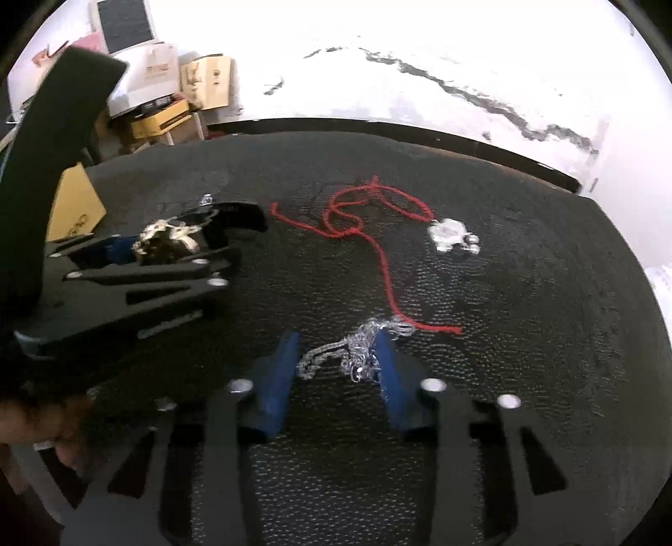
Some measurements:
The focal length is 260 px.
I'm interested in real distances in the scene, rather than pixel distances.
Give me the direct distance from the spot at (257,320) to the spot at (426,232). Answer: roughly 12.6 cm
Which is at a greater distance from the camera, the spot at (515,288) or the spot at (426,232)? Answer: the spot at (426,232)
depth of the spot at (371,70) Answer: roughly 100.6 cm
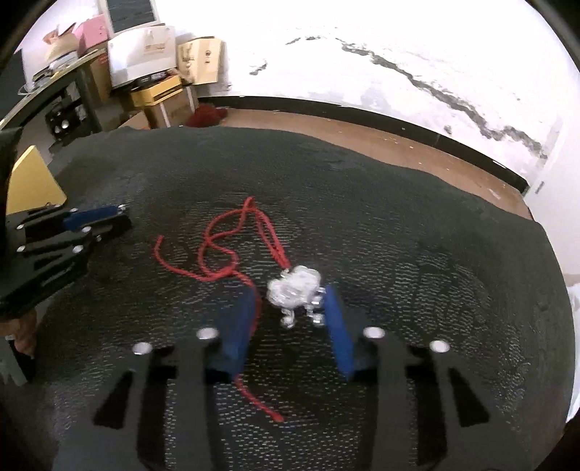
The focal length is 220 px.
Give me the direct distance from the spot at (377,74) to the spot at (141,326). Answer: roughly 138.1 cm
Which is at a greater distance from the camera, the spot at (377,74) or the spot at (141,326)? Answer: the spot at (377,74)
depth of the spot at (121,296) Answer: roughly 12.1 cm
